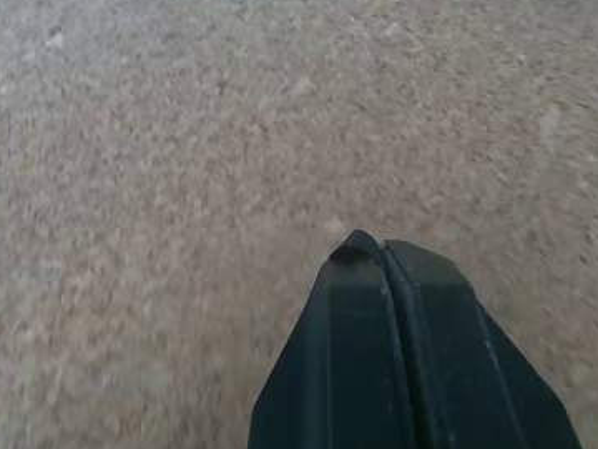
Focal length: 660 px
**For this photo, is point 394,20 or point 334,193 closer to the camera? Tell me briefly.**
Point 334,193, I think.

**Tell me the distance from the viewpoint to point 284,205. Give it in cm. Tell me briefly.**
12 centimetres from the camera.

**Is point 153,39 farther from the camera than point 454,225, or is it the other way around? Tell me briefly.**
Point 153,39 lies farther out.

**Please identify which of point 525,77 and point 333,273 is nearest the camera. Tell me briefly.**
Looks like point 333,273.

**Estimate how far point 525,77 lies from point 454,225 in the physical scene. Give it in cm. Tell me briefly.**
4 centimetres

**how far is it point 334,193 to point 394,20
Give it in cm. Tell me briefly.**
Best guess: 5 centimetres.

